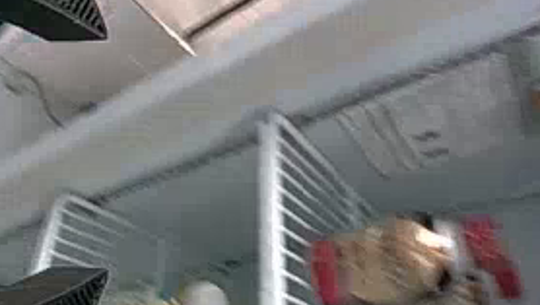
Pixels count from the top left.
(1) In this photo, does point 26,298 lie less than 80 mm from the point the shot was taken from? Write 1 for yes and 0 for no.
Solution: 0
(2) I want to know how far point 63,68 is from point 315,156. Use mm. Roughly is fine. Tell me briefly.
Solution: It's about 1178 mm.
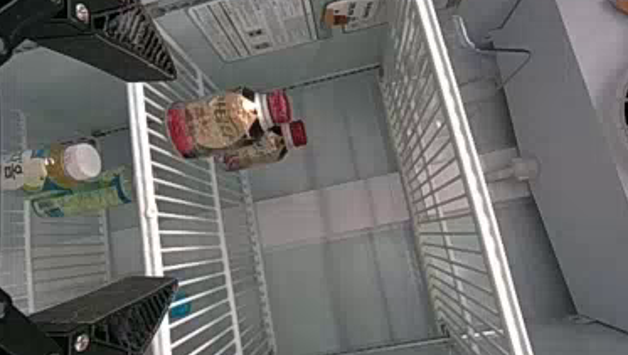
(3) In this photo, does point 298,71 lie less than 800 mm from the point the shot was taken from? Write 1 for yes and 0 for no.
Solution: 1
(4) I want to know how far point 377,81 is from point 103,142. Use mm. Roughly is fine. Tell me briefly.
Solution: It's about 533 mm.
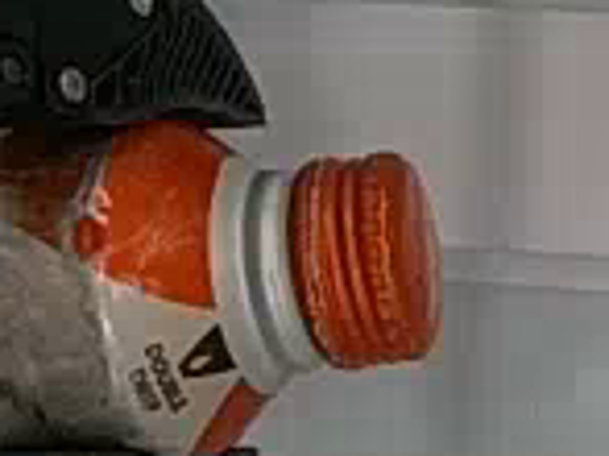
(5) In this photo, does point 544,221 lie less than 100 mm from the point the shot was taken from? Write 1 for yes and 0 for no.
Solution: 0
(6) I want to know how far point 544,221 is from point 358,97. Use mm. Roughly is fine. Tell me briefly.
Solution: It's about 77 mm.
